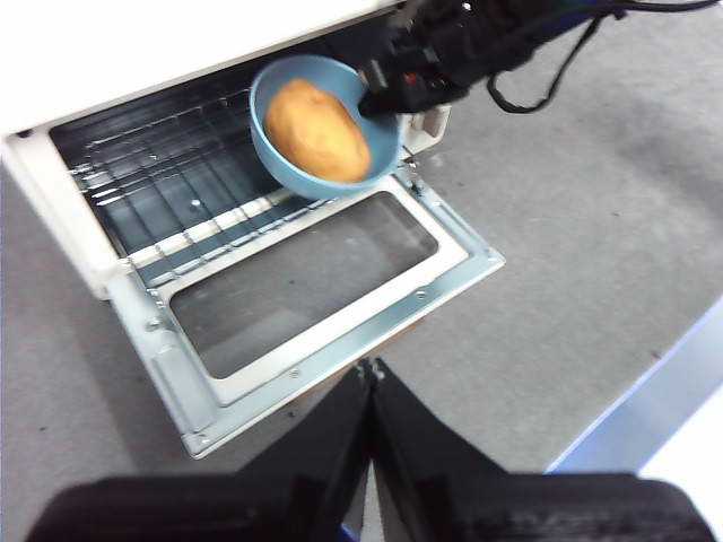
**how far in front of the tool tip is the bowl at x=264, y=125, along the approach
Round it. Reply in plain English.**
About 32 cm, forward only.

**What left-right shift would put the TCP in line with the potato? Round it. Reply in plain English.**
Roughly 4 cm to the left.

**teleop check: sideways distance from claw to the bowl? Round it. Reply in plain English.**
My estimate is 9 cm to the left.

**To aim straight at the bowl, how far up or down in the end effector's frame should the gripper travel? Round it. Reply in plain English.**
Moving 4 cm up aligns it.

**Going 10 cm along the direction the fingers point: short of the potato still? (Y/N)**
Y

